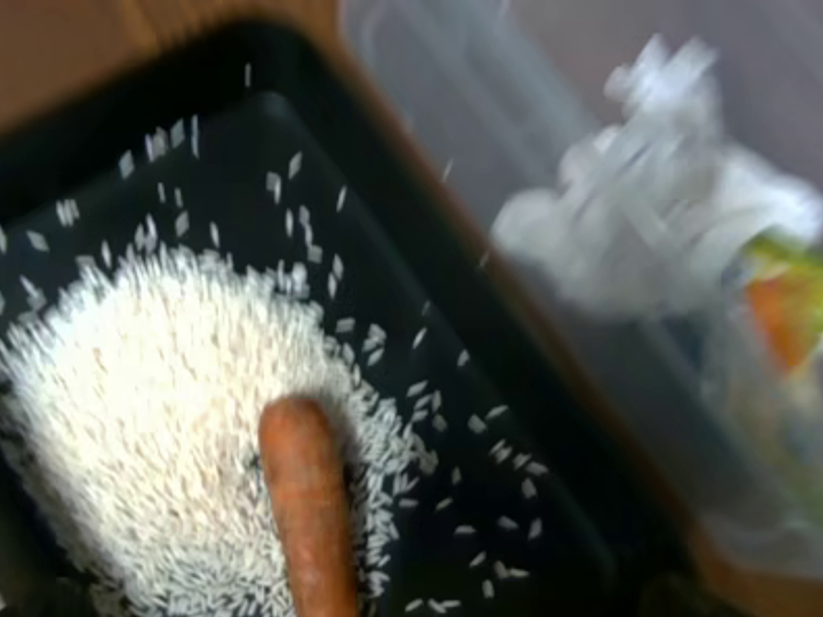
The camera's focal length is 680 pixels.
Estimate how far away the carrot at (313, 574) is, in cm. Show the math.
Real size ≈ 2.1 cm
Edges: (289, 580), (352, 567)
Size in pixels = √((352 - 289)² + (580 - 567)²) = 64 px
Depth = focal length · real size / size in pixels = 680 · 2.1 / 64 = 22.3 cm
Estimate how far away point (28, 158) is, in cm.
24.7
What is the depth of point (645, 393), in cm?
23.8
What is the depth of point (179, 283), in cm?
26.4
